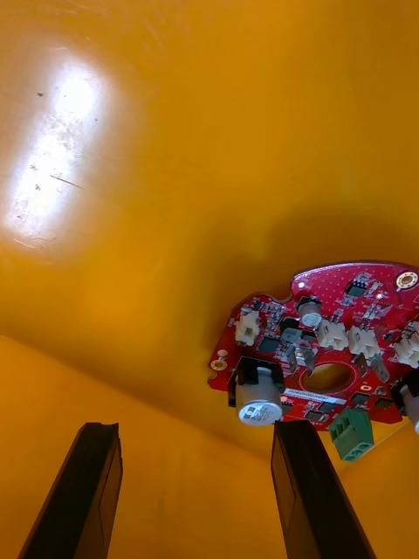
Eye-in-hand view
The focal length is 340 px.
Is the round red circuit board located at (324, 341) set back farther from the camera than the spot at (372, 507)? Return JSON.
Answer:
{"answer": false}
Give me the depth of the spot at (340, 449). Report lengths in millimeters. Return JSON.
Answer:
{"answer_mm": 139}
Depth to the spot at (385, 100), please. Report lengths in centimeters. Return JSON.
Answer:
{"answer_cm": 9.5}
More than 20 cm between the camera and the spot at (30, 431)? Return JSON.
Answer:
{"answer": false}
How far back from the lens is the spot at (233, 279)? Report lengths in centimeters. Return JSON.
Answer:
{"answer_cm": 12.1}
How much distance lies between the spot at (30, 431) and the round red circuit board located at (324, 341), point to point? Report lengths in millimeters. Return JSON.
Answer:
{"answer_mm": 102}
